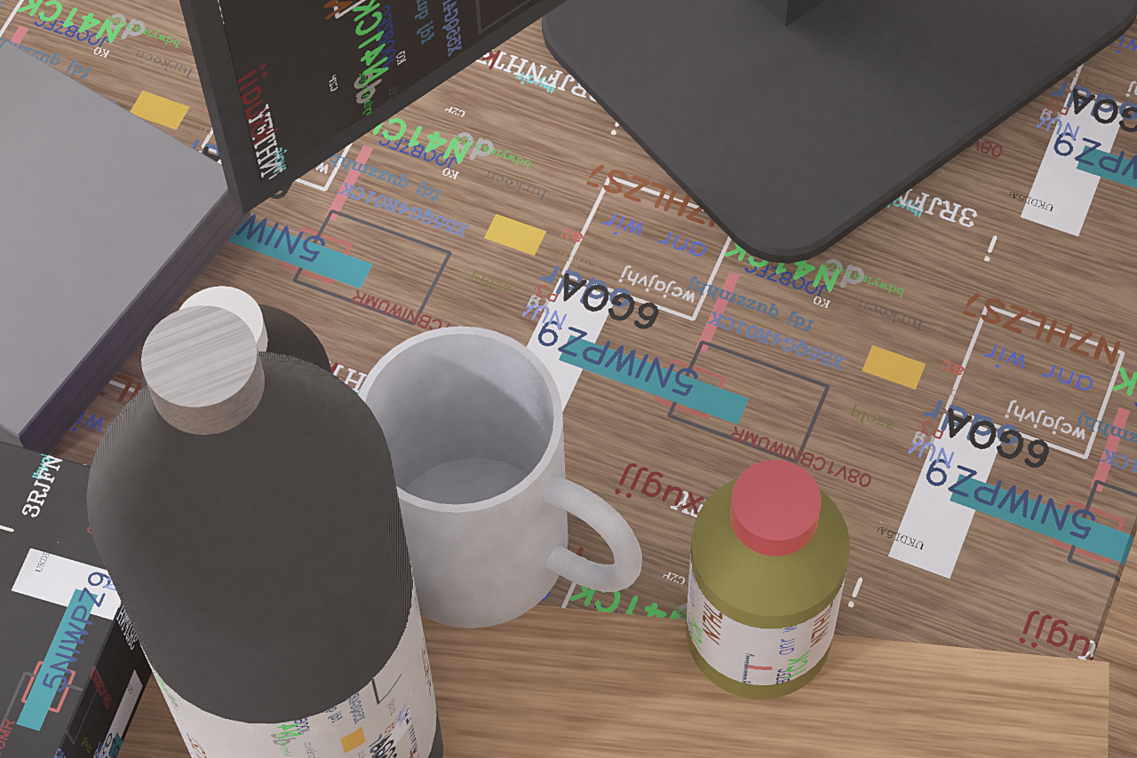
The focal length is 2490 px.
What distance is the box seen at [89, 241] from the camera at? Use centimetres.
99.0 cm
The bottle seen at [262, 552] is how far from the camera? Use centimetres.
68.0 cm
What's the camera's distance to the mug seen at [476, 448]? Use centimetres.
96.4 cm
